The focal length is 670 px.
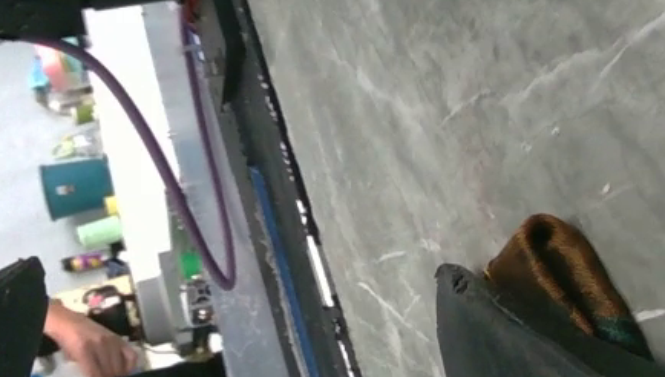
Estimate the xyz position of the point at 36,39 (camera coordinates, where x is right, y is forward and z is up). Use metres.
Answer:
(-0.165, 0.355, 0.083)

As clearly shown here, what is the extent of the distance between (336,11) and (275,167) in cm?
12.9

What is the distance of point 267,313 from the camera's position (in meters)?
0.401

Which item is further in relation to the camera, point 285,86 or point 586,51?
point 285,86

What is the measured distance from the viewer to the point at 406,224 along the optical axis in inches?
7.21

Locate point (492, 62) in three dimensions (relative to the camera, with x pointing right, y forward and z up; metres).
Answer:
(0.030, 0.129, 0.024)

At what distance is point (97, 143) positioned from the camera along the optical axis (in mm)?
2764

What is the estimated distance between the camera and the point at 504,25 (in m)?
0.123

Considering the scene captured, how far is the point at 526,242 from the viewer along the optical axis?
0.399ft

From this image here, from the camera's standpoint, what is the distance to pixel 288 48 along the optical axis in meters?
0.260

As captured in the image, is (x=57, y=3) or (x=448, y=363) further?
(x=57, y=3)

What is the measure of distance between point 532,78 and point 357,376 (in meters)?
0.169

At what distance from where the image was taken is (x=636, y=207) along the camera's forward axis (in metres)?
0.102

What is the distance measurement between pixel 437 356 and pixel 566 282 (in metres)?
0.073

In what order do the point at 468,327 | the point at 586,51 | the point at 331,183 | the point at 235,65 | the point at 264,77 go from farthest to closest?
the point at 235,65 > the point at 264,77 > the point at 331,183 > the point at 468,327 > the point at 586,51

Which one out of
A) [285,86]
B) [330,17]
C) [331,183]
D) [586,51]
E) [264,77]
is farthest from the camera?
[264,77]

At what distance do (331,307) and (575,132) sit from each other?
0.176 meters

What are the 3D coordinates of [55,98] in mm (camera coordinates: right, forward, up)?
(-1266, 2921, 410)

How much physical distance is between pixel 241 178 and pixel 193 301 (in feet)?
1.514

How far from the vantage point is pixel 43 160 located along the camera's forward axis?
2.828 meters

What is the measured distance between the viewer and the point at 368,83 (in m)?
0.190

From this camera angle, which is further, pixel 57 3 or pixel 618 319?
pixel 57 3

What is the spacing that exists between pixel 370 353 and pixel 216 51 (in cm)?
18.5
